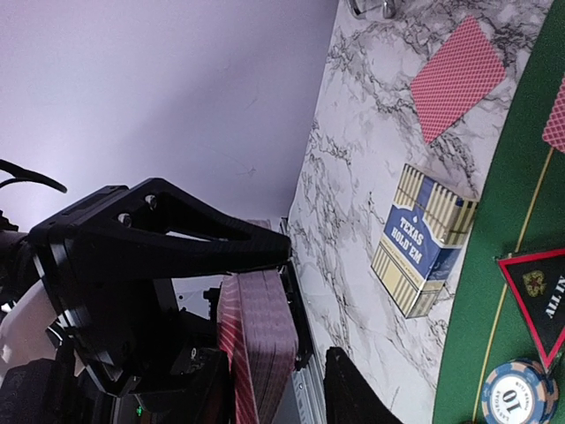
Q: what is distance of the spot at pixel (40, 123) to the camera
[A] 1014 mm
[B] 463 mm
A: [B] 463 mm
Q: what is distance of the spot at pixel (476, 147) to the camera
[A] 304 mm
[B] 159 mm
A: [B] 159 mm
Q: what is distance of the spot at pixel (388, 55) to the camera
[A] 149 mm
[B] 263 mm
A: [B] 263 mm
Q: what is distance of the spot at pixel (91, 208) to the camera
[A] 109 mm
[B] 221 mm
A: [A] 109 mm
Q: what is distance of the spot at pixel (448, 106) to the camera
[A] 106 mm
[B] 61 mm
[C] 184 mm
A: [C] 184 mm
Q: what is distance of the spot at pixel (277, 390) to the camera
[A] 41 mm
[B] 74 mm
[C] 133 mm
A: [B] 74 mm
